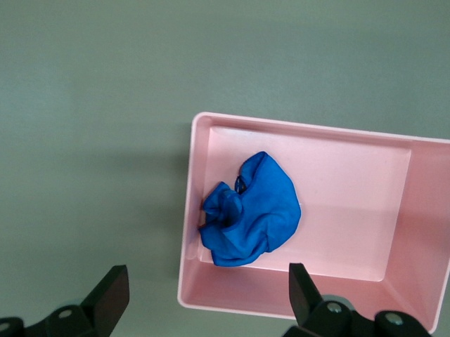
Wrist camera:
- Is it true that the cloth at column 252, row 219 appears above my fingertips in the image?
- Yes.
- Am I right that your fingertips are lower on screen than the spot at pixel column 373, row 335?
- No.
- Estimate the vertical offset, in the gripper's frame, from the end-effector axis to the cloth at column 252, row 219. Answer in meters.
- For the arm to point straight at the cloth at column 252, row 219, its up/down shift in the end effector's frame is 0.04 meters down.
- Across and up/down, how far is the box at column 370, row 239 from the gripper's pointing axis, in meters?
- The in-plane displacement from the gripper axis to the box at column 370, row 239 amounts to 0.24 meters to the right and 0.08 meters down.
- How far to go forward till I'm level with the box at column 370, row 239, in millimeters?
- About 249 millimeters.
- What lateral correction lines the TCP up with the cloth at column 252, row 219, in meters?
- Approximately 0.05 meters to the right.
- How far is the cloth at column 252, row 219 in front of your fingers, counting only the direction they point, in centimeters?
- I'd say 23 centimeters.
